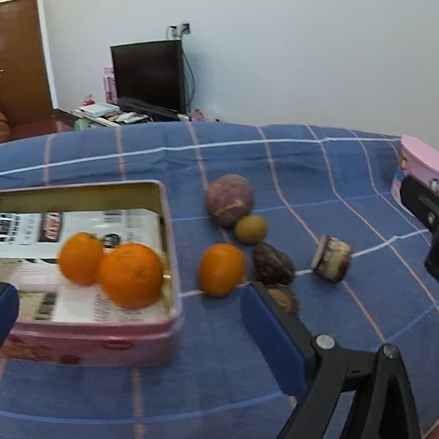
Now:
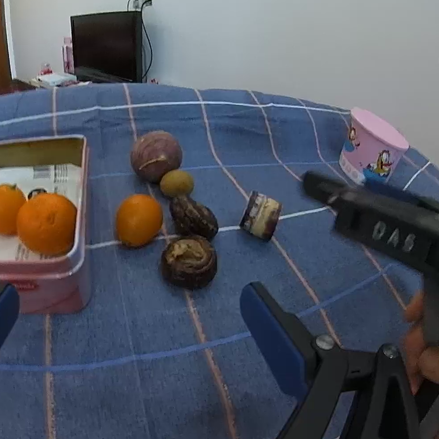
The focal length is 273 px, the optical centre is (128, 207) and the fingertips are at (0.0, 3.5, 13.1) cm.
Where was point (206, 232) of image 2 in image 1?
[285, 279]
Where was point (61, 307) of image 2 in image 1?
[152, 362]
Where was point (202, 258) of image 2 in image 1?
[287, 307]
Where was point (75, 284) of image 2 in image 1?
[169, 341]
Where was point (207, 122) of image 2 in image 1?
[272, 161]
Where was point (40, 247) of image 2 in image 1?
[125, 301]
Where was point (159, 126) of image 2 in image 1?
[227, 167]
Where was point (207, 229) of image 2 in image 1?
[286, 276]
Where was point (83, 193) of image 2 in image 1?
[172, 246]
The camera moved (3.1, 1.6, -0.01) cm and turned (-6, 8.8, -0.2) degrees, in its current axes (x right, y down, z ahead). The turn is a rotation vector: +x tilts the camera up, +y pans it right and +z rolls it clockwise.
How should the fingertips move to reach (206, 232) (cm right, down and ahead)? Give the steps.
In image 1: (285, 279)
Lens distortion: too large to triangulate
Depth: about 19.0 cm
Right of the camera: about 5.6 cm
Down from the camera: about 1.8 cm
Offset = (right, down, depth) - fingertips = (5.6, 1.8, 19.0) - (0.0, 3.5, 13.1) = (5.6, -1.7, 5.9) cm
Between the fingers? no
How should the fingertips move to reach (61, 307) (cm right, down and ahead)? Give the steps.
In image 1: (152, 362)
Lens distortion: too large to triangulate
Depth: about 15.0 cm
Right of the camera: about -3.9 cm
Down from the camera: about 5.9 cm
Offset = (right, down, depth) - fingertips = (-3.9, 5.9, 15.0) - (0.0, 3.5, 13.1) = (-3.9, 2.4, 1.9) cm
Between the fingers? no
